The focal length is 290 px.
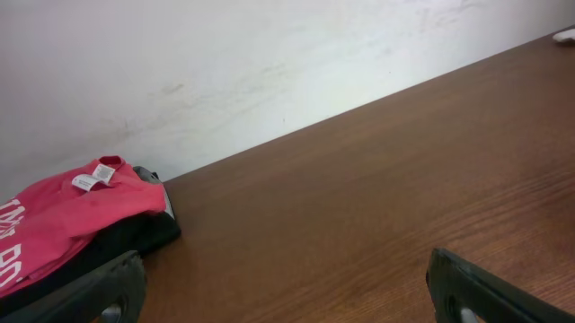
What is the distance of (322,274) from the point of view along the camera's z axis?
30.0cm

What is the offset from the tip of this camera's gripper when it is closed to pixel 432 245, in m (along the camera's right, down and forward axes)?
(0.146, 0.050, 0.198)

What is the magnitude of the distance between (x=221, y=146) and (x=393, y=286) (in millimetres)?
456

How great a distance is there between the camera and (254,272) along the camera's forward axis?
12.98 inches

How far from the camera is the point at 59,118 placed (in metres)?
0.522

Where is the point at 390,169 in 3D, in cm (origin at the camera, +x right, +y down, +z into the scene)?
(14.9, 1.0, 42.7)

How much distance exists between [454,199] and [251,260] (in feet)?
0.817

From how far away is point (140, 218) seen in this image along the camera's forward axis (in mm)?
378

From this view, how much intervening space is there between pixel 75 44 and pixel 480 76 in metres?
0.786

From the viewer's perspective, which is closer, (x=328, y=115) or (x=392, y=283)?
(x=392, y=283)

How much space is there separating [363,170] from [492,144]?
0.597 feet

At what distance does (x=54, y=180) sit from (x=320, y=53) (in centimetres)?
51.9

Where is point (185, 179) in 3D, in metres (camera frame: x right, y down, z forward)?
(-0.211, 0.036, 0.596)

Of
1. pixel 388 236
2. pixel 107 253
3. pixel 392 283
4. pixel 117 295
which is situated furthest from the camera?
pixel 107 253

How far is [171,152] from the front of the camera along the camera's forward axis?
602mm

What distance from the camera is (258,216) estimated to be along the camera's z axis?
41.7cm

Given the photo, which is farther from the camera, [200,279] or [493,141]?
[493,141]

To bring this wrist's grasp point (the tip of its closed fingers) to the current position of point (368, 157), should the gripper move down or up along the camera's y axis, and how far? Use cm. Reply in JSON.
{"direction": "up", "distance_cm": 4.2}

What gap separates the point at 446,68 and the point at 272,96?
1.413 ft

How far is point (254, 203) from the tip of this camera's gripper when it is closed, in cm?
35.9

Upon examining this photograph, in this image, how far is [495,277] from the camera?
0.071m

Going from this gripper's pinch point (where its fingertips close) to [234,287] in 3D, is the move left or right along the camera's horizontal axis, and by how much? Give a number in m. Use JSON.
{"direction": "left", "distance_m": 0.059}

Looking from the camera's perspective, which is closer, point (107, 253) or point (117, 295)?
point (117, 295)

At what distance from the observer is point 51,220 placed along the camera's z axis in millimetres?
343

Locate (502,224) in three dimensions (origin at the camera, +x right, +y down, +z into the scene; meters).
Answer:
(0.215, 0.063, 0.290)

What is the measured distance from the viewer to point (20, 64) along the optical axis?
1.558 ft

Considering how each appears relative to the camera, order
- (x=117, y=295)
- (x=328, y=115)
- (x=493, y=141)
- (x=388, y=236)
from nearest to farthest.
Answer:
(x=117, y=295) < (x=388, y=236) < (x=493, y=141) < (x=328, y=115)
